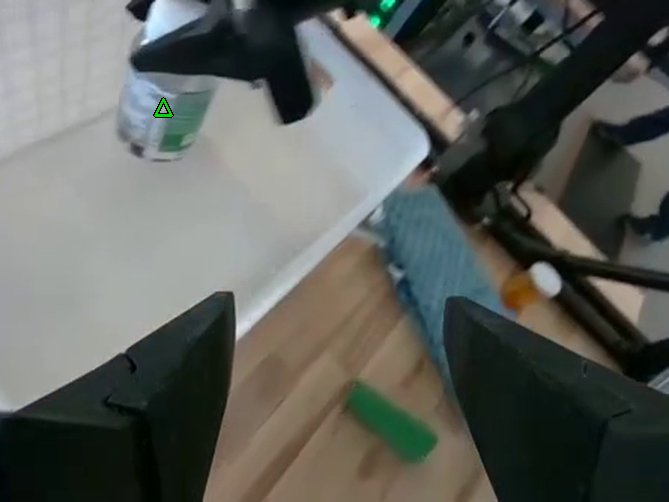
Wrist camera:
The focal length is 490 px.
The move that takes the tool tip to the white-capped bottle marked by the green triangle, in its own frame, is 0.11 m to the left, 0.02 m up and 0.26 m forward.
